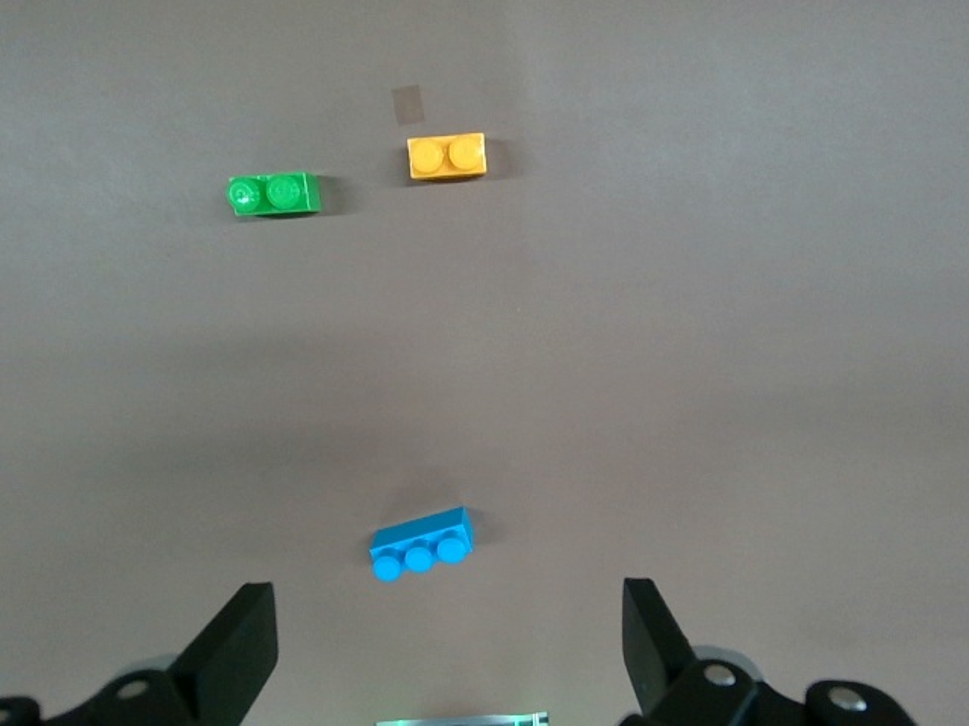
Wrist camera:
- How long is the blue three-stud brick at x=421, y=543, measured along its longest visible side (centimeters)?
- 10.1 cm
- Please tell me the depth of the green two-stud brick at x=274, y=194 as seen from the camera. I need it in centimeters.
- 47.2 cm
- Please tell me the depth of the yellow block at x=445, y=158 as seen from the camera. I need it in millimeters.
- 476 mm
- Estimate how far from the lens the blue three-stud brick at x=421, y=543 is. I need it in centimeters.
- 55.7 cm
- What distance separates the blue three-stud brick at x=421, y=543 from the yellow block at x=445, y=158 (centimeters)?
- 34.8 cm
